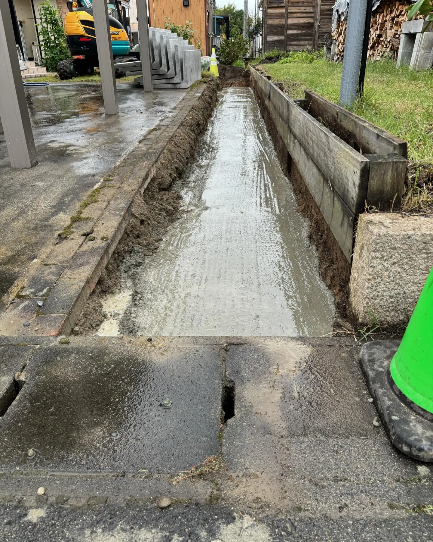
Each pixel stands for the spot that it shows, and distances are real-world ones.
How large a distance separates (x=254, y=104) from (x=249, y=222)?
9.38 meters

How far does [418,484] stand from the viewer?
139 centimetres

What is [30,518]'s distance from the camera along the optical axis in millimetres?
1310

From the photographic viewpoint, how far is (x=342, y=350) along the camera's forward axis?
80.1 inches

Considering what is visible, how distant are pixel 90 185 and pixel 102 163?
0.84m

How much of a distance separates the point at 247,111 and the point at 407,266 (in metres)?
10.5

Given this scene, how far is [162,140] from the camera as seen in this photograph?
5.82 metres

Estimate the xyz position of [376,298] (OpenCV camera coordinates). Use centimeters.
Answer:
(84, 15, 219)

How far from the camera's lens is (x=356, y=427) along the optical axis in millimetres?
1606

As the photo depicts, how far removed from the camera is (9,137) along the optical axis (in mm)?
4652

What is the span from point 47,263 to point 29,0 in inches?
937

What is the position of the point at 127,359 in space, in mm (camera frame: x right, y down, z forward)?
(-420, 422, 1968)

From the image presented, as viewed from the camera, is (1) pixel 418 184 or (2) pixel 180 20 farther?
(2) pixel 180 20

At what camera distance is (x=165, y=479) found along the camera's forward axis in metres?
1.41

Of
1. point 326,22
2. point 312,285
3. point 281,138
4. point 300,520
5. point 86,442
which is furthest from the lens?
point 326,22

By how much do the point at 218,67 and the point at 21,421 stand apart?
21.4 metres

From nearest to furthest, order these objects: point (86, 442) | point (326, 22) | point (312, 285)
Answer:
point (86, 442) < point (312, 285) < point (326, 22)

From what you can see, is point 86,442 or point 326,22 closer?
point 86,442

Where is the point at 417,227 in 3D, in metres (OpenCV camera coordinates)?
(1.00, -0.21, 2.05)

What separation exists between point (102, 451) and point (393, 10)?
12453 mm

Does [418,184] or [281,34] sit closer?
[418,184]

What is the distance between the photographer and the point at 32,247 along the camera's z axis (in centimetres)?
305

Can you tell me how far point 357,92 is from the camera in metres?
4.56
